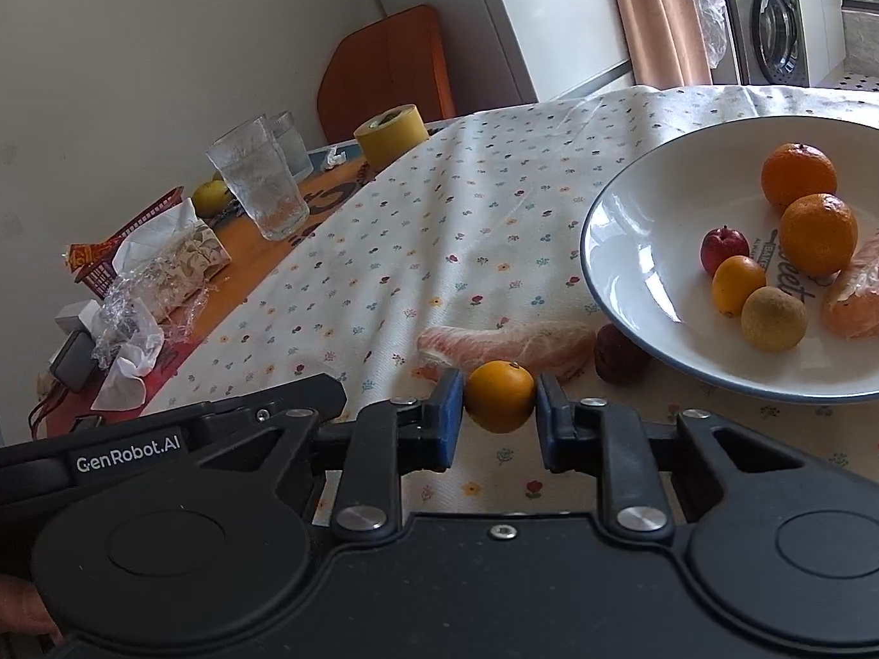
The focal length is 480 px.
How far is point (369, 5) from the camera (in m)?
1.213
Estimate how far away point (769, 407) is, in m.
0.159
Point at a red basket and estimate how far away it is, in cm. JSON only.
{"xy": [98, 275], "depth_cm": 51.5}
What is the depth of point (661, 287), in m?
0.216
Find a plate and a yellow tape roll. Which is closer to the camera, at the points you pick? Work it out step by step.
Plate: at (646, 226), depth ≈ 24.3 cm
Yellow tape roll: at (397, 130), depth ≈ 51.1 cm
Depths: 24.3 < 51.1
Answer: plate
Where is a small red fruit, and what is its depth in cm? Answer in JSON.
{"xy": [725, 243], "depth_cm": 20.5}
